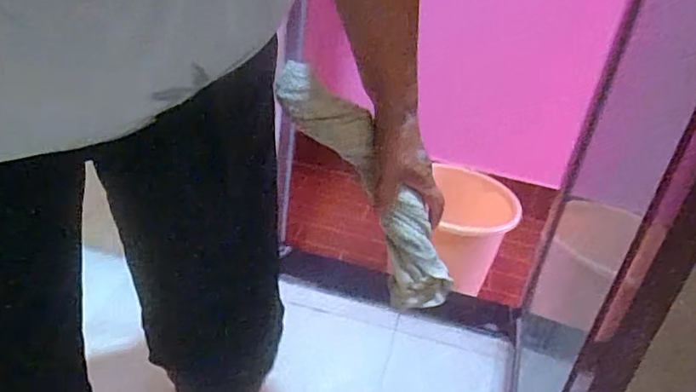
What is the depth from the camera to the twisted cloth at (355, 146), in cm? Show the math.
Edges: (300, 62), (437, 305)
Physical span across the line of sight ≈ 29.2 cm
Span in the image = √((437 - 300)² + (305 - 62)²) = 279 px
Focal length ≈ 560 px
Distance from the camera = focal length · physical span / span in the image = 560 · 29.2 / 279 = 58.6 cm
